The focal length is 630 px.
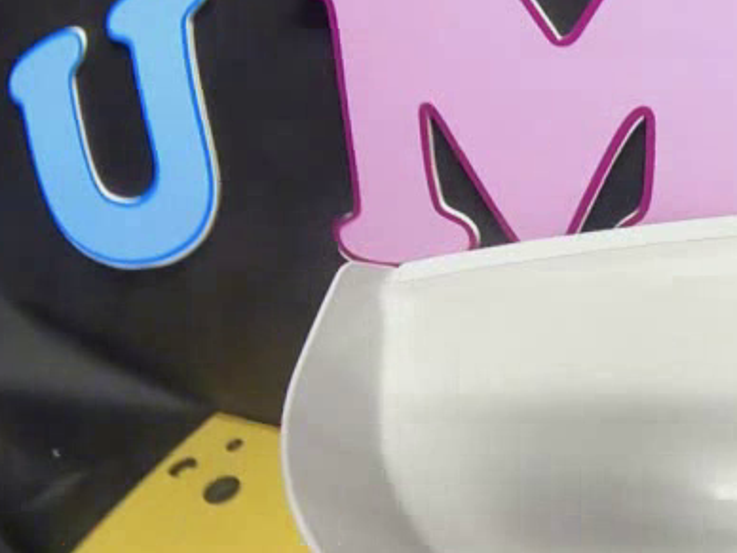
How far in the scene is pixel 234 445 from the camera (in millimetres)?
805

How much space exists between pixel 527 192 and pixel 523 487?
21.8cm

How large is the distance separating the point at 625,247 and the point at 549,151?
154 mm

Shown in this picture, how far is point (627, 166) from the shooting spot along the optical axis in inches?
11.76

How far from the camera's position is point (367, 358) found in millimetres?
205

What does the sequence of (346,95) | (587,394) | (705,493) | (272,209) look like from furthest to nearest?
(272,209) > (346,95) > (587,394) > (705,493)

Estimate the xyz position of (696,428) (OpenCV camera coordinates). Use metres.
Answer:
(0.086, 0.046, 0.140)

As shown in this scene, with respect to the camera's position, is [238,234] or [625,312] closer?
[625,312]

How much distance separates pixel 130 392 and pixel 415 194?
2.070 ft

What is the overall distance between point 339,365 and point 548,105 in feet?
0.64

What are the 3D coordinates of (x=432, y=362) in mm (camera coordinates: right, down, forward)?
(21, 32, 199)

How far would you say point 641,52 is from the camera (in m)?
0.26

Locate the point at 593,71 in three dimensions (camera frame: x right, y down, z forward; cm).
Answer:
(10.1, -12.1, 28.0)

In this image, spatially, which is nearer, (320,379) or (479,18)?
(320,379)

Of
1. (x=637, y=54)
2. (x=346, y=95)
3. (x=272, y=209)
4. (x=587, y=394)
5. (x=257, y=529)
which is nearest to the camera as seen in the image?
(x=587, y=394)

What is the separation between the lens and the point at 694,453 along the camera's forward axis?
0.14 m

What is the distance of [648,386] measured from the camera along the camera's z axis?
0.15 meters

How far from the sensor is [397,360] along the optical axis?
8.15 inches

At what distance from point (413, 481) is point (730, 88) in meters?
0.24

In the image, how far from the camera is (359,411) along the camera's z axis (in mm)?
193

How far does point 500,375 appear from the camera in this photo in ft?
0.60

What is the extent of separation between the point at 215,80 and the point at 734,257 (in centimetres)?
37.8

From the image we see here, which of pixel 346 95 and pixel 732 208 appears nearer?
pixel 732 208
